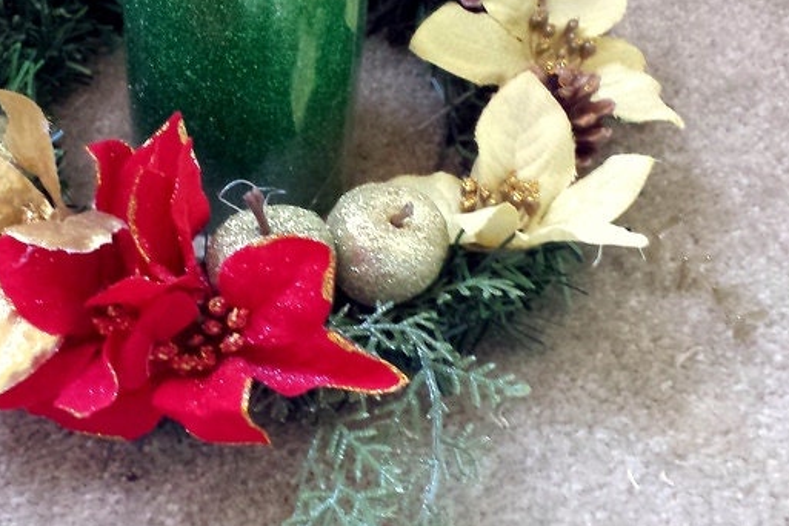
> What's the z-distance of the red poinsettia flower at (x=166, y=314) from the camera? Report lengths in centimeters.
approx. 64.5 cm
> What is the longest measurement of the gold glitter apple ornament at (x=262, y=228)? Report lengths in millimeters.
approx. 41 mm
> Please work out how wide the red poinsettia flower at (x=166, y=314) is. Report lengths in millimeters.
approx. 141 mm
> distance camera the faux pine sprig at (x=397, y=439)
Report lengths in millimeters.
approx. 694 mm
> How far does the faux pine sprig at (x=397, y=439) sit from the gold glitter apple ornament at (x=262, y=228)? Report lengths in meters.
approx. 0.103 m
